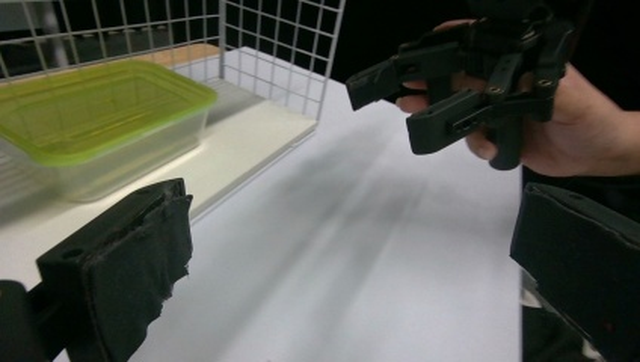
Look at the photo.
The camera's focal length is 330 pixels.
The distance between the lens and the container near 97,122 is 29.5 centimetres.
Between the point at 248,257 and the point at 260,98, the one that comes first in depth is the point at 248,257.
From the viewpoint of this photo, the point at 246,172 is 30.4 centimetres away.
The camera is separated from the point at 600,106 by 21.2 centimetres.
